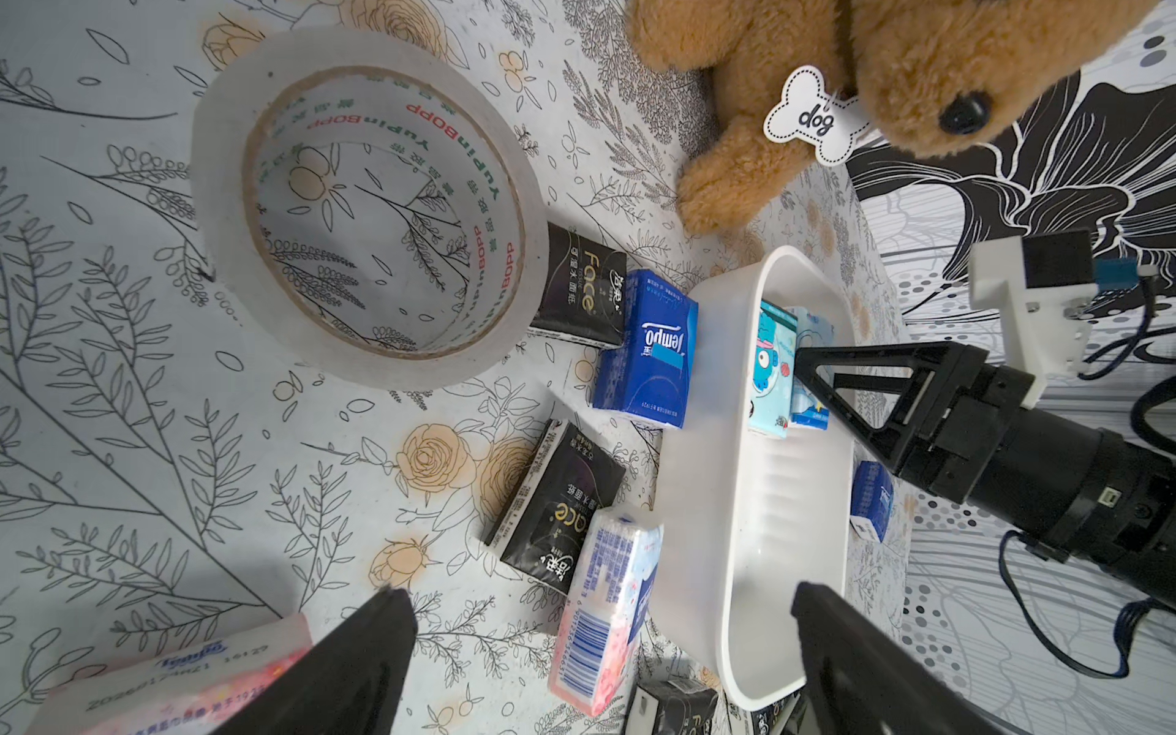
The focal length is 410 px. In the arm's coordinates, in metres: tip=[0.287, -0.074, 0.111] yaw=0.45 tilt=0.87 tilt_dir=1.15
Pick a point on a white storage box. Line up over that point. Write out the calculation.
White storage box: at (753, 496)
Where the gripper would land: (427, 509)
Error right in the picture ≈ 0.265 m
Error up in the picture ≈ -0.036 m (as if seen from straight overhead; perspective puts the point's pixel above the landing spot)
Picture right, in the arm's axes = (cos(yaw), sin(yaw)) = (cos(0.45), sin(0.45)) = (0.900, 0.435)
Picture up, in the arm's axes = (-sin(yaw), cos(yaw)) = (-0.435, 0.900)
Move = error right × picture right + error up × picture up = 0.265 × (0.900, 0.435) + (-0.036) × (-0.435, 0.900) = (0.254, 0.083) m
New position = tip + move = (0.287, -0.074) + (0.254, 0.083) = (0.541, 0.009) m
Length of the move = √(0.254² + 0.083²) = 0.267 m
Lined up already (within 0.02 m)? 0.267 ≥ 0.02, so no
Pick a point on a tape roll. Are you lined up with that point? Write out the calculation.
Tape roll: at (365, 187)
Where the gripper would land: (427, 509)
Error right in the picture ≈ -0.027 m
Error up in the picture ≈ 0.119 m
Picture right, in the arm's axes = (cos(yaw), sin(yaw)) = (cos(0.45), sin(0.45)) = (0.900, 0.435)
Picture up, in the arm's axes = (-sin(yaw), cos(yaw)) = (-0.435, 0.900)
Move = error right × picture right + error up × picture up = -0.027 × (0.900, 0.435) + 0.119 × (-0.435, 0.900) = (-0.076, 0.095) m
New position = tip + move = (0.287, -0.074) + (-0.076, 0.095) = (0.211, 0.021) m
Length of the move = √((-0.076)² + 0.095²) = 0.122 m
Lined up (within 0.02 m)? 0.122 ≥ 0.02, so no
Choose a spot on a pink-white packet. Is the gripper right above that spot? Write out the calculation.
Pink-white packet: at (606, 606)
Where the gripper would land: (427, 509)
Error right in the picture ≈ 0.060 m
Error up in the picture ≈ -0.040 m
Picture right, in the arm's axes = (cos(yaw), sin(yaw)) = (cos(0.45), sin(0.45)) = (0.900, 0.435)
Picture up, in the arm's axes = (-sin(yaw), cos(yaw)) = (-0.435, 0.900)
Move = error right × picture right + error up × picture up = 0.060 × (0.900, 0.435) + (-0.040) × (-0.435, 0.900) = (0.071, -0.010) m
New position = tip + move = (0.287, -0.074) + (0.071, -0.010) = (0.358, -0.084) m
Length of the move = √(0.071² + (-0.010)²) = 0.072 m
Lined up (within 0.02 m)? 0.072 ≥ 0.02, so no
